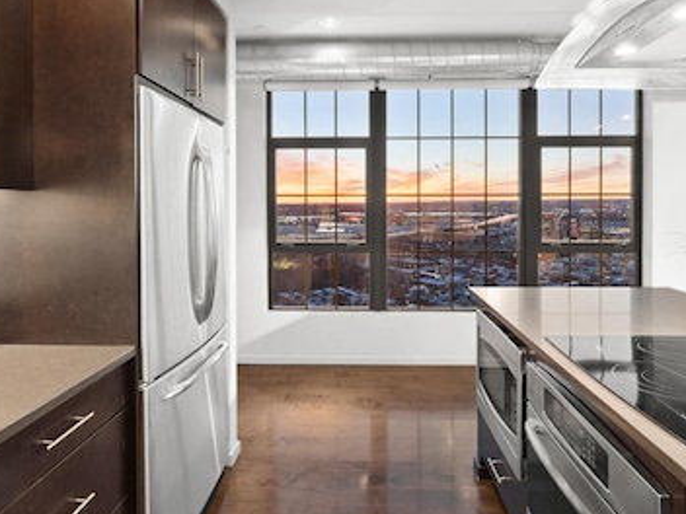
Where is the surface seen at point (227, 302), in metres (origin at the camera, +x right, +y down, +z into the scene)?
(-0.58, 0.22, 2.96)

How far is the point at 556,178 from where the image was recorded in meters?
4.95

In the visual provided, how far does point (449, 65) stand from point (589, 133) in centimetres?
163

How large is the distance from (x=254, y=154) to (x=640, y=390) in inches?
157

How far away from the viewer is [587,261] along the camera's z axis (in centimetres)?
500

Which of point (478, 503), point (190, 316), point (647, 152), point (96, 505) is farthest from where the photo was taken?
point (647, 152)

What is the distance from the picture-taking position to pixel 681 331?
84.6 inches

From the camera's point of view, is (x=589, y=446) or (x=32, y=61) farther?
(x=32, y=61)

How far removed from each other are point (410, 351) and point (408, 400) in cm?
90

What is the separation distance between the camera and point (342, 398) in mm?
4229

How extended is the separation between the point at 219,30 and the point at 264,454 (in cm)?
230

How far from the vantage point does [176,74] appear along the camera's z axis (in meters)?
2.25

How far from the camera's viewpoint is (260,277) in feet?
16.6

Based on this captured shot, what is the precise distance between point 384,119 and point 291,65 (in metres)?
1.11

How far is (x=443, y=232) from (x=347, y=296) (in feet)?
3.29

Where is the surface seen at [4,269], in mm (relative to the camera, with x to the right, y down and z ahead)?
(-1151, 38, 2001)

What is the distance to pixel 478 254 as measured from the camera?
508 centimetres

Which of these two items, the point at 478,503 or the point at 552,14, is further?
the point at 552,14

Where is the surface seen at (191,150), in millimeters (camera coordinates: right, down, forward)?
(-616, -437, 2359)

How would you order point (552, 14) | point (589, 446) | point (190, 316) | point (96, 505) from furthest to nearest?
point (552, 14)
point (190, 316)
point (96, 505)
point (589, 446)

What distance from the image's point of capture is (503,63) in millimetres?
4069

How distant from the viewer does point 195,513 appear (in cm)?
247

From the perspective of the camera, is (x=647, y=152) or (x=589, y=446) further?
(x=647, y=152)
